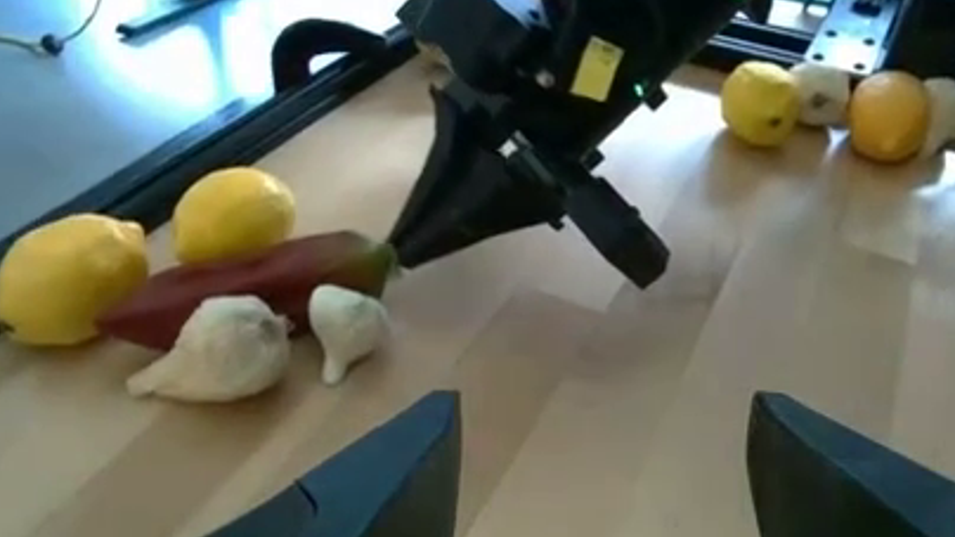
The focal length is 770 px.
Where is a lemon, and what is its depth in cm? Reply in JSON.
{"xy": [74, 263], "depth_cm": 32.8}
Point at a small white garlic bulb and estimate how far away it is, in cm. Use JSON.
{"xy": [348, 315], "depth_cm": 33.2}
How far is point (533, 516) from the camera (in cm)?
29.3
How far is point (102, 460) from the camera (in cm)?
30.0
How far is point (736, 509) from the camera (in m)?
0.300
